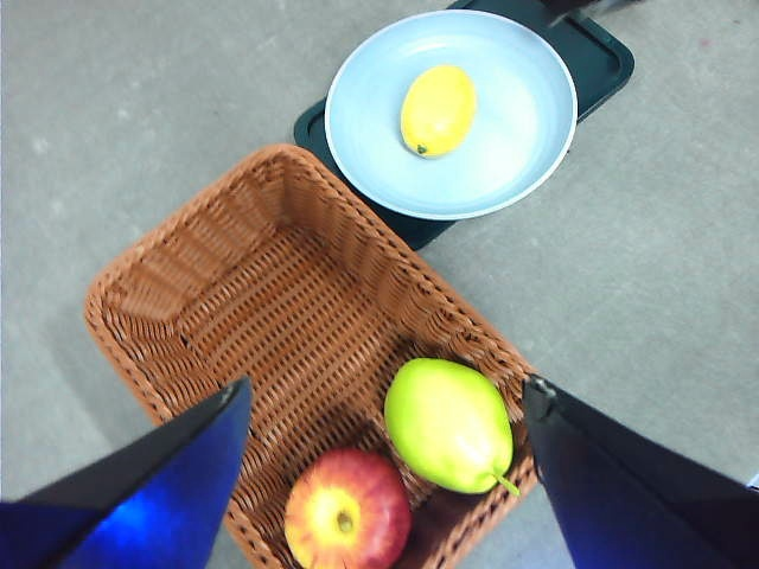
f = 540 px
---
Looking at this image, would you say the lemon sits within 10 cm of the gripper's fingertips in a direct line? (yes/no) No.
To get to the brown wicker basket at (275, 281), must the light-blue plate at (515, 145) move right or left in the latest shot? Left.
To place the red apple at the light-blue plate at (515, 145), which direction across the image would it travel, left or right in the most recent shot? Right.
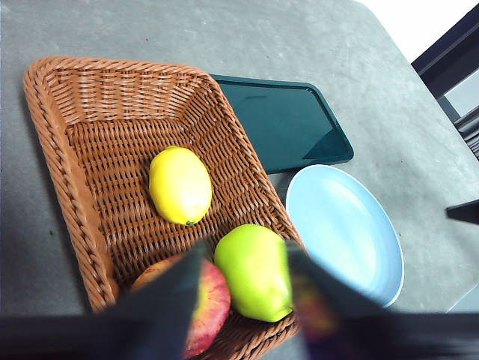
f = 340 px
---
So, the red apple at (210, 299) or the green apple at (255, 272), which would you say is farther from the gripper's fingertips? The green apple.
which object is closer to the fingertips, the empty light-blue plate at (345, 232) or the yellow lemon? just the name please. The yellow lemon.
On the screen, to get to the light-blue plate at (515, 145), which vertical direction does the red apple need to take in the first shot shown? Up.
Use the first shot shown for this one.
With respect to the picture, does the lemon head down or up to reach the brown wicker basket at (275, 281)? Down.
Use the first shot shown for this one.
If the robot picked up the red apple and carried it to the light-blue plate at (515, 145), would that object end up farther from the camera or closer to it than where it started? Farther.
